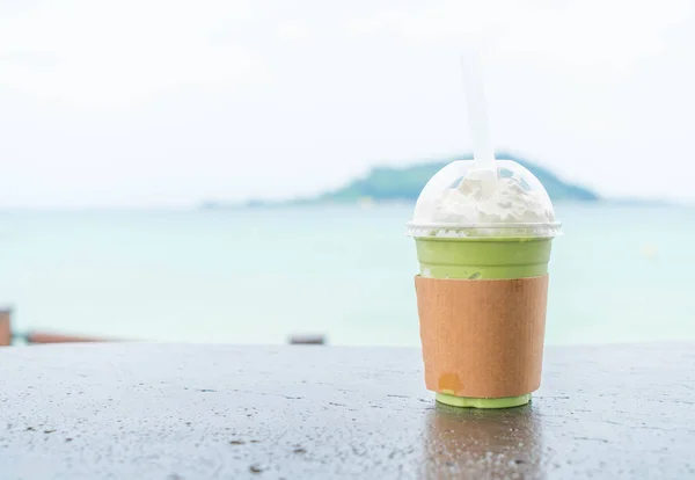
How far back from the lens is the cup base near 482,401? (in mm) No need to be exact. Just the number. 847
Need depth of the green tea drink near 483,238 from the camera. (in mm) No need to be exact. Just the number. 835
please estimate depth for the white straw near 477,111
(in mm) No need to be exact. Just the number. 869
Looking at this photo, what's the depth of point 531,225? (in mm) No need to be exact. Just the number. 841
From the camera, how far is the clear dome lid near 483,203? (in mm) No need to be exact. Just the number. 843
